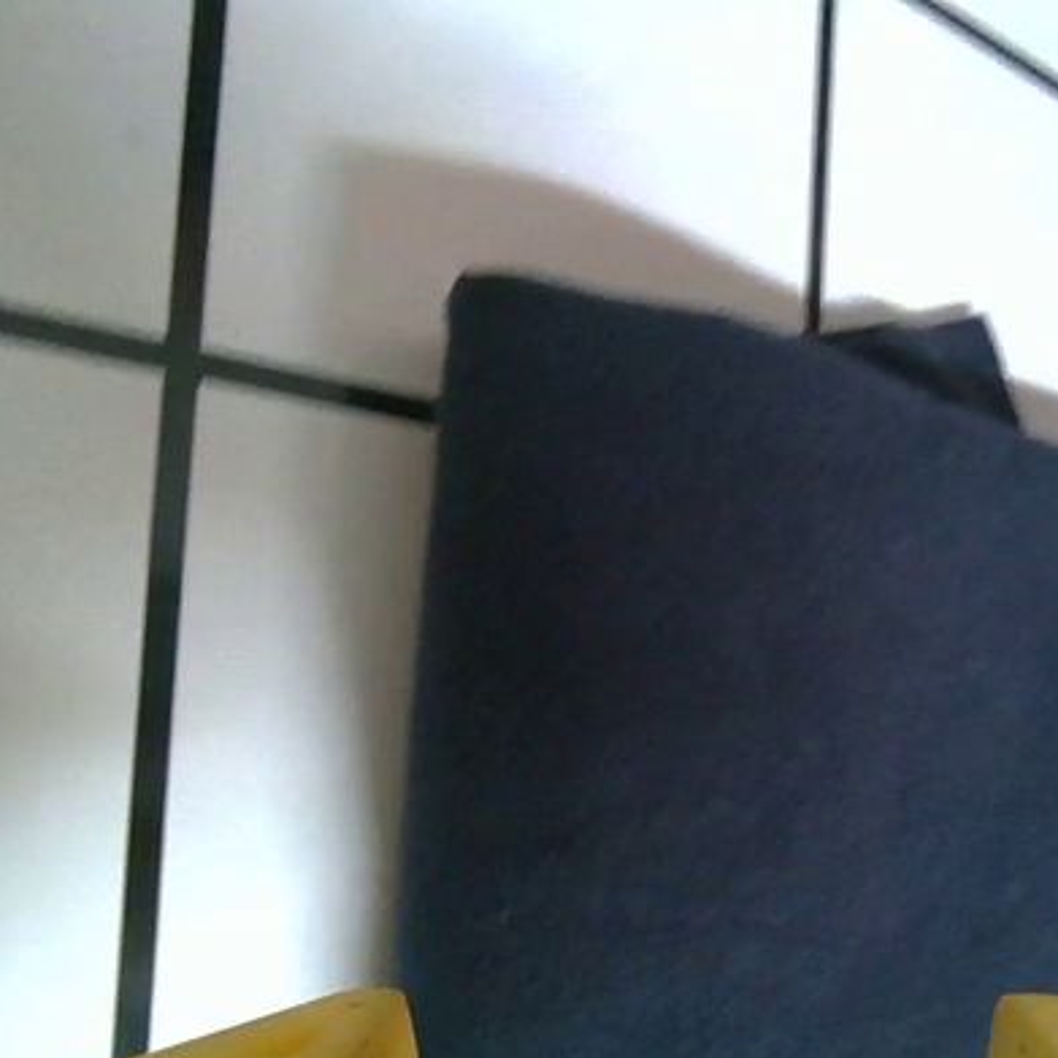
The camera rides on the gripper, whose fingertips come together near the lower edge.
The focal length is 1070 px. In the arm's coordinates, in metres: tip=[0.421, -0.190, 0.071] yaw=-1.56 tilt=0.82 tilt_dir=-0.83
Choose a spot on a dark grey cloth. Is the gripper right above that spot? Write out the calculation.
Dark grey cloth: pixel (848, 715)
Where the gripper would land: (441, 944)
Error right in the image ~ 0.069 m
Error up in the image ~ 0.028 m
Image right, in the arm's axes = (cos(yaw), sin(yaw)) = (cos(-1.56), sin(-1.56)) = (0.011, -1.000)
Image up, in the arm's axes = (-sin(yaw), cos(yaw)) = (1.000, 0.011)
Move = error right * image right + error up * image up = 0.069 * (0.011, -1.000) + 0.028 * (1.000, 0.011) = (0.029, -0.069) m
Target = tip + move = (0.421, -0.190) + (0.029, -0.069) = (0.450, -0.259) m
Distance to move = sqrt(0.029**2 + (-0.069)**2) = 0.075 m
Lined up (within 0.02 m)? 0.075 >= 0.02, so no
